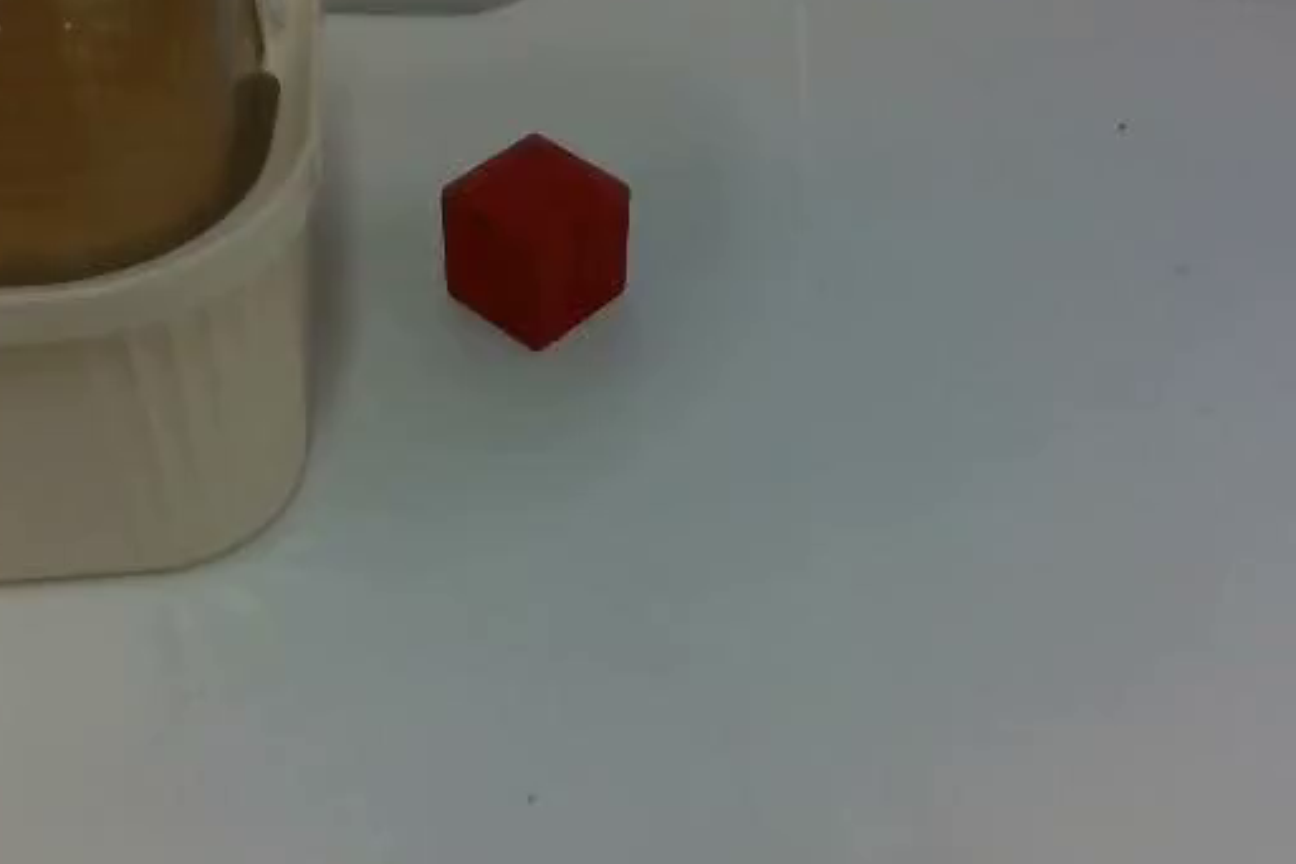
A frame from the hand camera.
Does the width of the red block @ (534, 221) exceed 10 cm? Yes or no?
No.
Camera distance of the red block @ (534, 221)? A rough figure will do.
54 cm.
